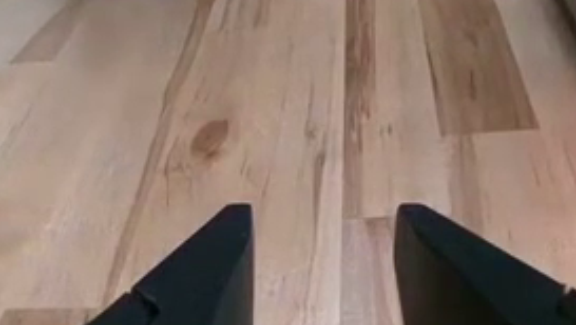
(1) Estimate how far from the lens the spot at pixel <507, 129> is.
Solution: 31cm or so.
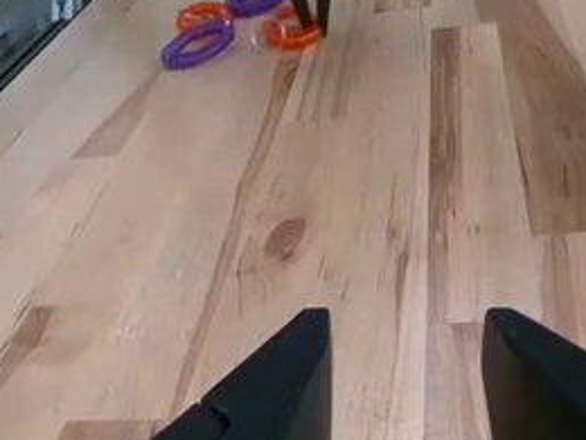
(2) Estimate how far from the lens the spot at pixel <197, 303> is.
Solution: 32cm or so.
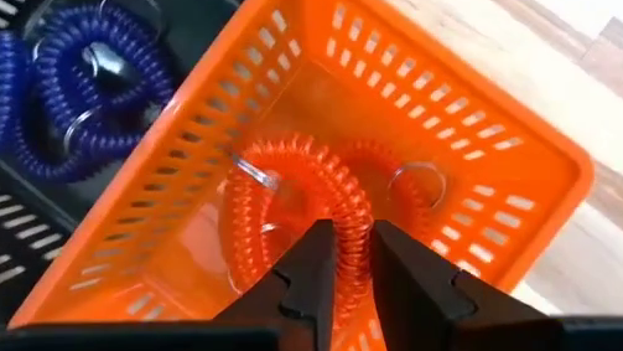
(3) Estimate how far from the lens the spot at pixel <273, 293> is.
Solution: 7cm or so.
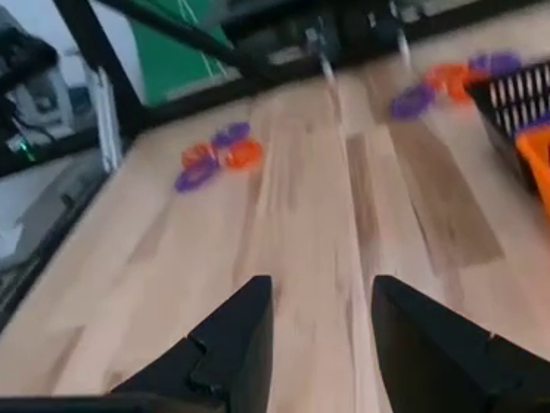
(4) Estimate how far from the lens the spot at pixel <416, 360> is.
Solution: 8cm or so.
